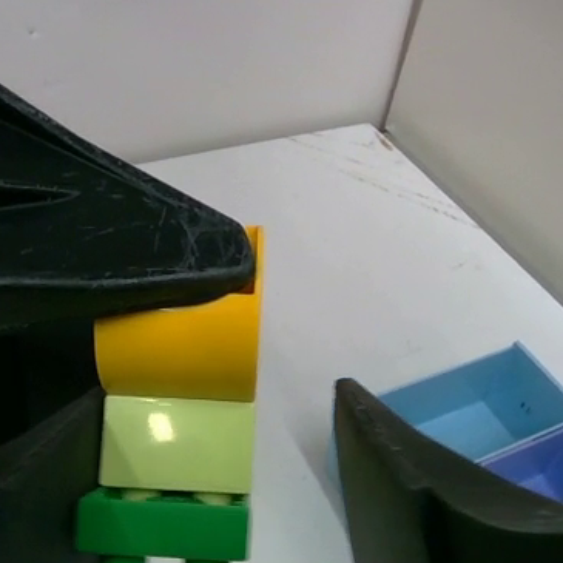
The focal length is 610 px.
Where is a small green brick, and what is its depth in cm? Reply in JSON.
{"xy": [171, 526], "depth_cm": 11.1}
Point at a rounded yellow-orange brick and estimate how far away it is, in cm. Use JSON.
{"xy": [188, 350], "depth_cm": 11.5}
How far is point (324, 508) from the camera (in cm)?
45.2
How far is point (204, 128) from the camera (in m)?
0.771
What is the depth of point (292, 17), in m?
0.712
